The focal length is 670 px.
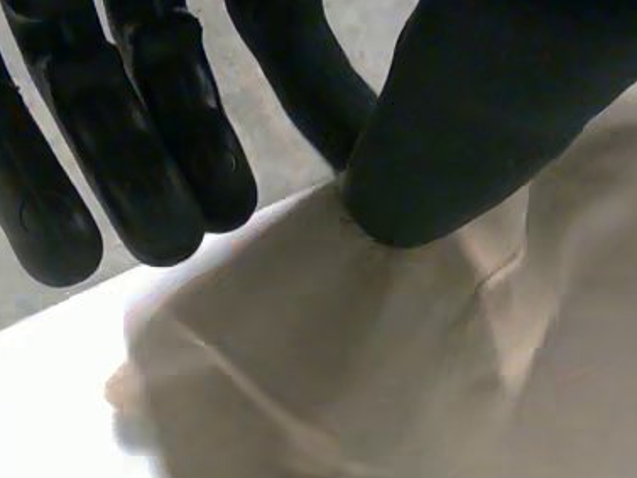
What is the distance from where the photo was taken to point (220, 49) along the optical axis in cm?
64.4

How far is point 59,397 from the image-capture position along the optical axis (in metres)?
0.44

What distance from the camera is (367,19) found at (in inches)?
27.63

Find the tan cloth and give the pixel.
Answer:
(570, 352)

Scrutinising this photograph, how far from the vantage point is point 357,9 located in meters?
0.69

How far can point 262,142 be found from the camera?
0.68 metres

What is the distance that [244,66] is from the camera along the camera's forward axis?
2.155 feet
